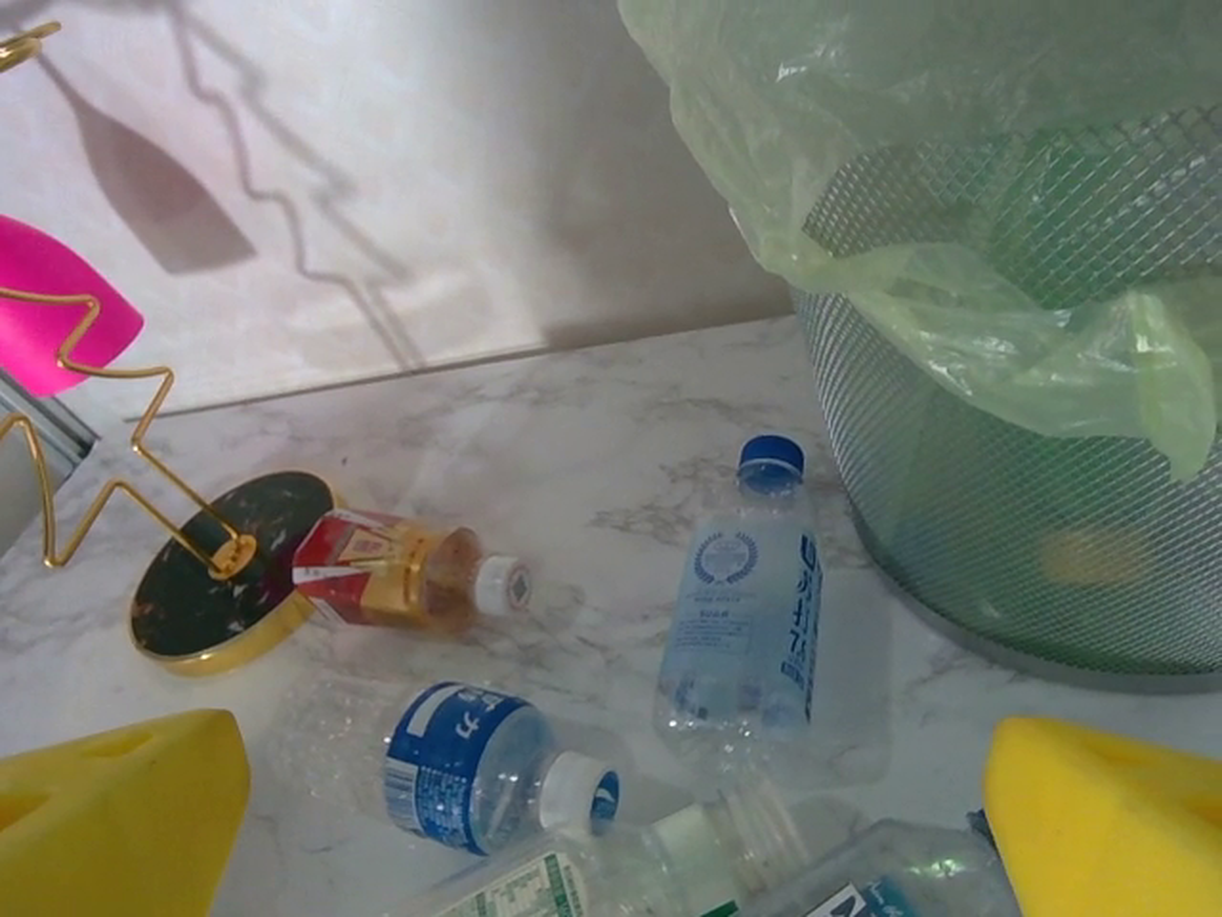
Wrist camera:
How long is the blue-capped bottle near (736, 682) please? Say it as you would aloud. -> Sixteen centimetres
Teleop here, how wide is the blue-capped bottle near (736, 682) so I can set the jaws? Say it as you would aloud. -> Six centimetres
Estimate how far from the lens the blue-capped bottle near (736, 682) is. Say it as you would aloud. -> Twenty-nine centimetres
